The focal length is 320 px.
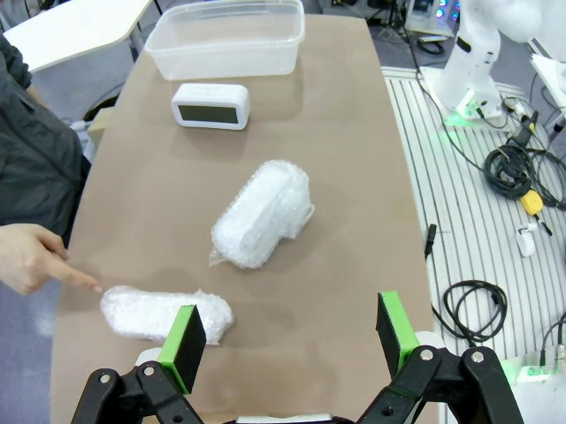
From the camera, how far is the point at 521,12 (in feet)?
1.284

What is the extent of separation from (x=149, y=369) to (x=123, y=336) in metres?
0.396

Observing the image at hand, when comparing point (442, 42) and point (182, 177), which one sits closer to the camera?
point (182, 177)

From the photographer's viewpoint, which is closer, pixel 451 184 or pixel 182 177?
pixel 182 177

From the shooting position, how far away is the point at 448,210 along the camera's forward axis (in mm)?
649

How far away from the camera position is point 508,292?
0.564m

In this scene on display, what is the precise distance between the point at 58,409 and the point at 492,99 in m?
1.178

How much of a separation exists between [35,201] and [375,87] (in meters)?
0.764

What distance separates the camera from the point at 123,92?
0.639 meters

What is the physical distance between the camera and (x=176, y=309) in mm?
359

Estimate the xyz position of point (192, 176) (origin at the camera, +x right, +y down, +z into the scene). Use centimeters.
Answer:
(-16.0, -7.0, 53.2)

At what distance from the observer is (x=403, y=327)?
4.33 inches

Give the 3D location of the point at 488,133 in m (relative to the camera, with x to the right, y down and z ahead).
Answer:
(0.563, -0.232, 0.750)

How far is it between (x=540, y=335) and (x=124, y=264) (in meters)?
0.842

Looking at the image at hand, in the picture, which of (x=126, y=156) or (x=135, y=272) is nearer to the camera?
(x=135, y=272)

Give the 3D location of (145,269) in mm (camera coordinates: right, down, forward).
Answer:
(-216, 81, 461)

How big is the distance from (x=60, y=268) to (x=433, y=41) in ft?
9.022

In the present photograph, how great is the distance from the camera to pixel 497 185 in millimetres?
648

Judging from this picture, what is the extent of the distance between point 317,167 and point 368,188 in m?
0.093

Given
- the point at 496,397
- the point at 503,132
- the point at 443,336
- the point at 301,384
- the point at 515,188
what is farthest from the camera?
the point at 503,132

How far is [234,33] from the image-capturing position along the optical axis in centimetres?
71.1

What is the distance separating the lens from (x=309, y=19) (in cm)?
74.6

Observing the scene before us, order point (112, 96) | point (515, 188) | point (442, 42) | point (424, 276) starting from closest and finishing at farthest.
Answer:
point (424, 276)
point (515, 188)
point (112, 96)
point (442, 42)
